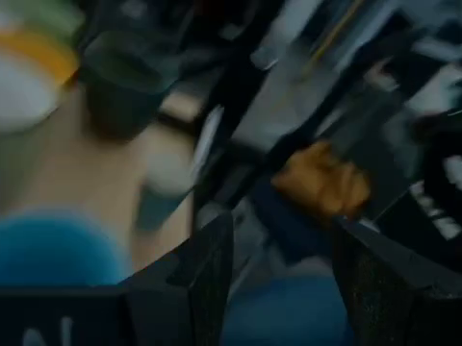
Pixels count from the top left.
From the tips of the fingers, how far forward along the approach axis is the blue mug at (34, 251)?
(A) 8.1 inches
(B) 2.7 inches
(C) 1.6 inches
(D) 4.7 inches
B
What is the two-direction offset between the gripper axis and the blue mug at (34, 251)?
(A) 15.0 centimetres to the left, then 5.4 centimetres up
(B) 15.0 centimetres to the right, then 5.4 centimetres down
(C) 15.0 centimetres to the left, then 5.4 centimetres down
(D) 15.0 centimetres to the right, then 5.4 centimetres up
C
